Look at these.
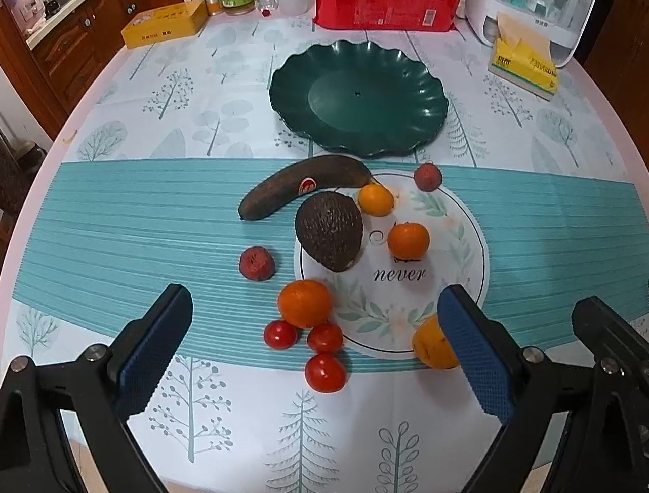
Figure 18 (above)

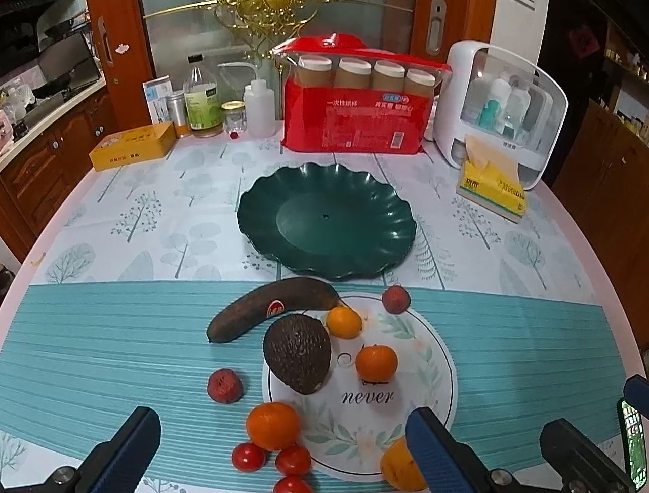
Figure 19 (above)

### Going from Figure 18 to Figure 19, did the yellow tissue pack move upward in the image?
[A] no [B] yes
[A]

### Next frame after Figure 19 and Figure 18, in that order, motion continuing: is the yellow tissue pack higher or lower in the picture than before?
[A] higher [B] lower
[A]

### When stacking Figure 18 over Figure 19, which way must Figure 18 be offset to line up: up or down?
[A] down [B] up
[A]

